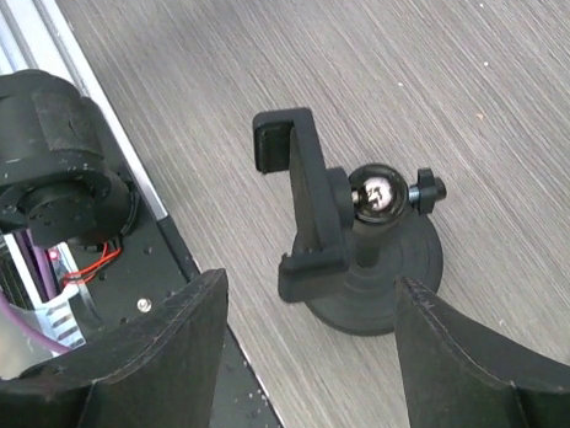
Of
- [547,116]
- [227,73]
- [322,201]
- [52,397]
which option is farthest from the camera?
[227,73]

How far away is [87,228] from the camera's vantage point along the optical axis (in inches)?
12.27

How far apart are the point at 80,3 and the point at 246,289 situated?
1.011ft

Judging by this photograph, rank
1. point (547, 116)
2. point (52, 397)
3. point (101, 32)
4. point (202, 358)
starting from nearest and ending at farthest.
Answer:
point (52, 397) → point (202, 358) → point (547, 116) → point (101, 32)

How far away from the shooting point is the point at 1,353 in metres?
0.382

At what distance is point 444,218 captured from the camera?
14.24 inches

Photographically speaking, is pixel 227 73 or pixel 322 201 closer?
pixel 322 201

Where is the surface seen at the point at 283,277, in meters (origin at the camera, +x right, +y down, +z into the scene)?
(0.000, 0.022, 0.169)

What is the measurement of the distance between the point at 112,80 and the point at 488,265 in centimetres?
34.8

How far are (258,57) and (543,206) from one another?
26.1cm

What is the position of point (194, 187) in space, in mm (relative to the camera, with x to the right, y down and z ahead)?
(-72, -21, 395)

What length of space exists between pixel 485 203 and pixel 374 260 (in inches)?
3.93

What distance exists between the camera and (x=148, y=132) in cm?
41.3

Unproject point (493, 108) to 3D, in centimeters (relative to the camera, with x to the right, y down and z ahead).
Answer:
(16.8, -8.4, 37.8)

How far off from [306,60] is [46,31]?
0.239 meters

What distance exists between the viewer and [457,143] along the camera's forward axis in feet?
1.228

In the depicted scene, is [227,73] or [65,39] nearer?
[227,73]

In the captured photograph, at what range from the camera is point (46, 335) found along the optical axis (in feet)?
1.248

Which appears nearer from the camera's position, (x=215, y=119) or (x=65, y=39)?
(x=215, y=119)

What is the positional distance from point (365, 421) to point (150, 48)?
355 millimetres

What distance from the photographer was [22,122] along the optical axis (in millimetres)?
265

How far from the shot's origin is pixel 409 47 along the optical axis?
0.400 metres

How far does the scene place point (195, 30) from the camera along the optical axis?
1.416 ft
